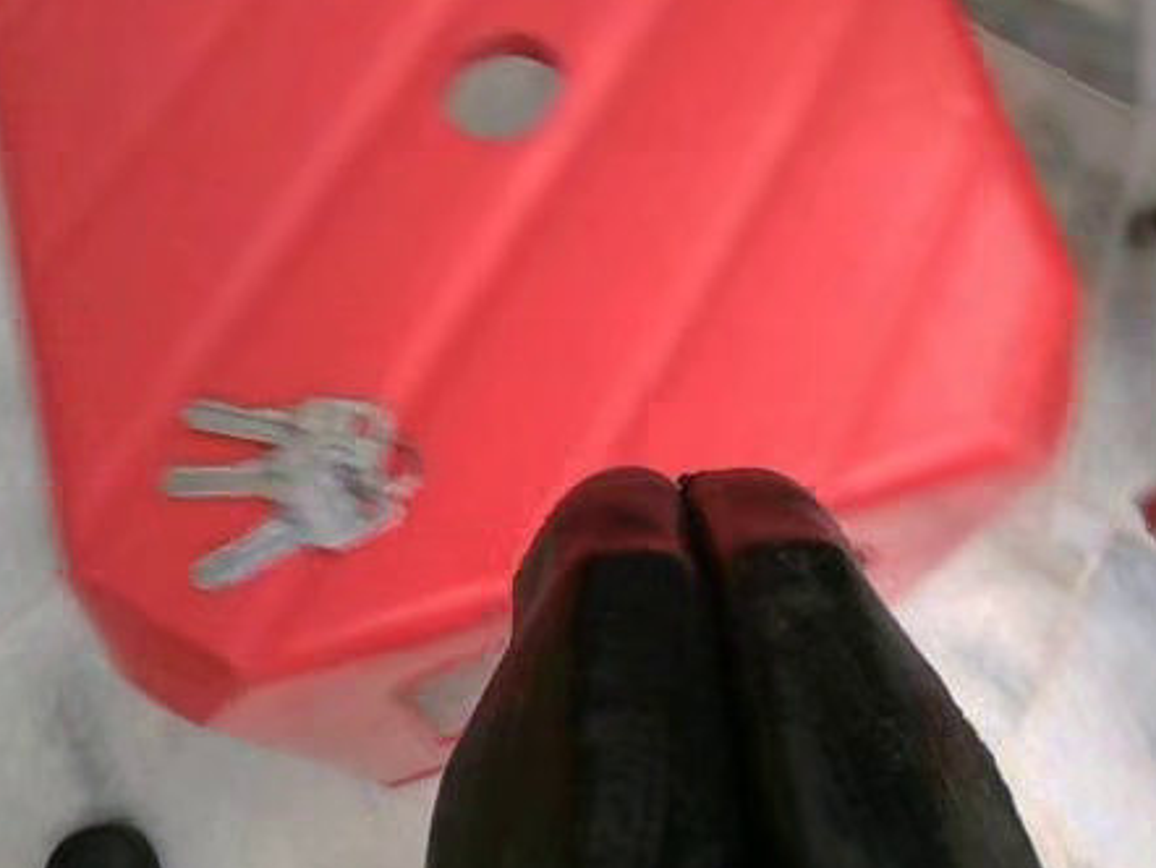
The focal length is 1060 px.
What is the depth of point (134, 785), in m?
0.63
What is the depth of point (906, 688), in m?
0.06
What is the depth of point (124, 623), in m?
0.25
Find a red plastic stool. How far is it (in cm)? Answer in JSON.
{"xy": [767, 247], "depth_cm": 27.7}
